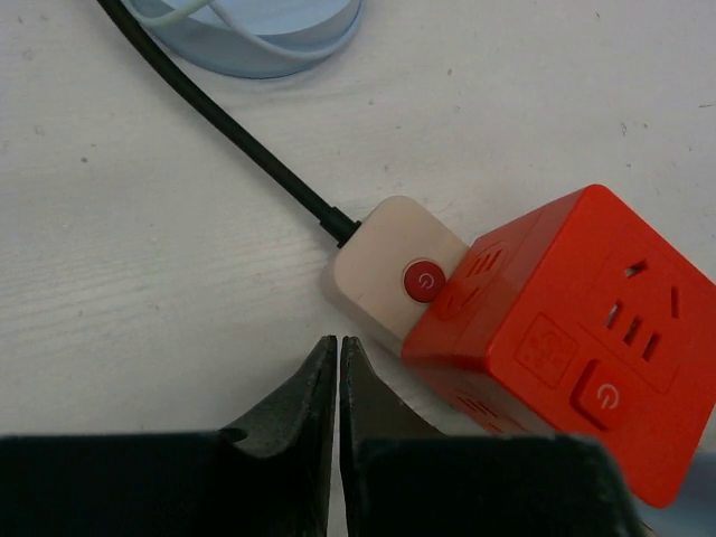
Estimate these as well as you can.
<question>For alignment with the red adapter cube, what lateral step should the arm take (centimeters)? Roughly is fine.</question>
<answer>6 centimetres to the right</answer>
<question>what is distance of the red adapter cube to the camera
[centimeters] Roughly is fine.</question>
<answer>Roughly 10 centimetres</answer>
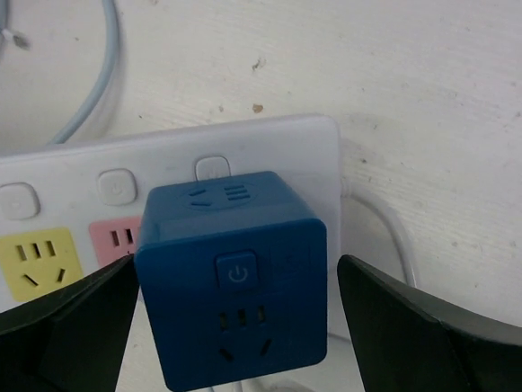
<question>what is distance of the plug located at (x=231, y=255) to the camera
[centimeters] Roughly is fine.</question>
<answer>Roughly 10 centimetres</answer>
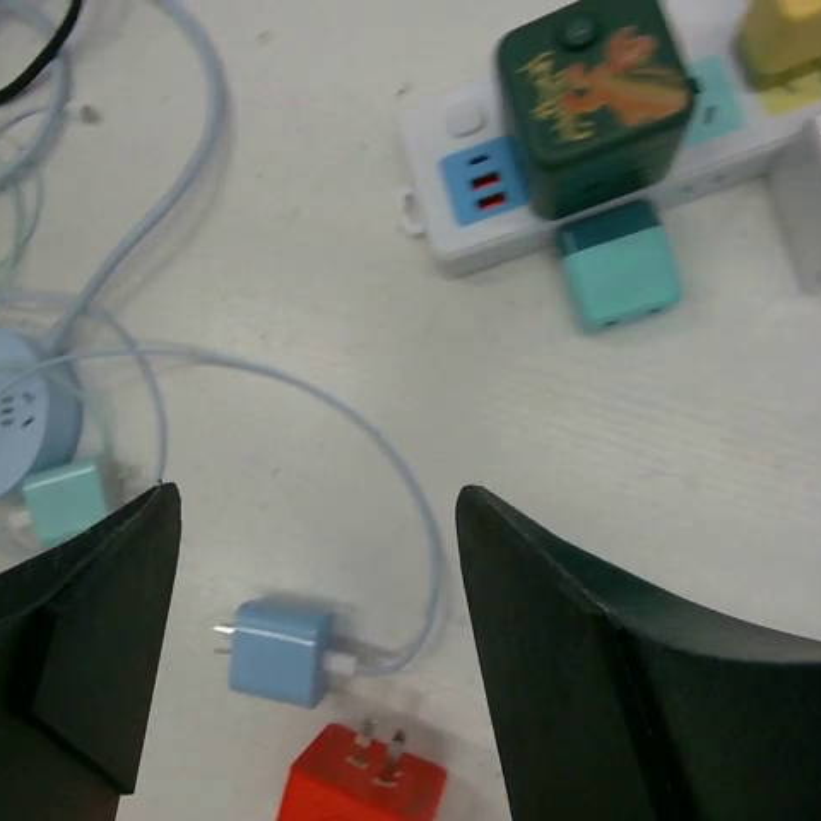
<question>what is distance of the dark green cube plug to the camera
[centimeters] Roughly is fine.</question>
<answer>Roughly 23 centimetres</answer>
